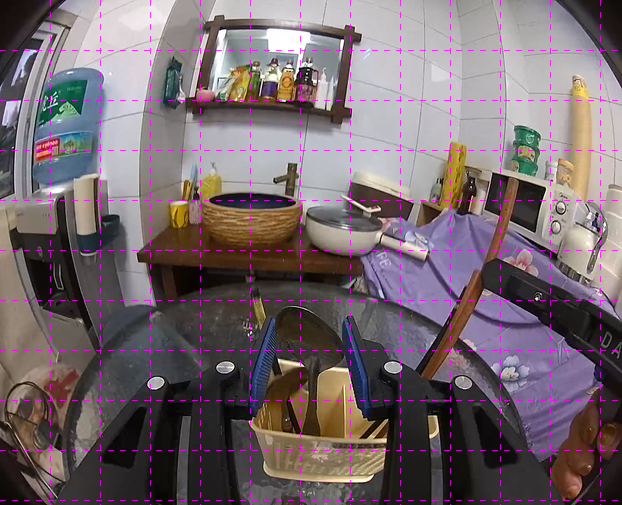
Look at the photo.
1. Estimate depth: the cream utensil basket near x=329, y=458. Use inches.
6 inches
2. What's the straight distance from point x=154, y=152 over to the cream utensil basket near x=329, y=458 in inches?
39 inches
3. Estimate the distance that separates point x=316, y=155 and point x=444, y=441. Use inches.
46 inches
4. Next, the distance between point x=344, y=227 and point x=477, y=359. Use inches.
22 inches
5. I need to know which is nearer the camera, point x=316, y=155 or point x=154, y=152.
Point x=154, y=152
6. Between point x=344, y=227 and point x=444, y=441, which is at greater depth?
Point x=344, y=227
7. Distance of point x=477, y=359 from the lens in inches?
16 inches
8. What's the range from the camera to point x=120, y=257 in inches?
28 inches
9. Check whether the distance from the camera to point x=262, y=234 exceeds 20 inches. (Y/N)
Y
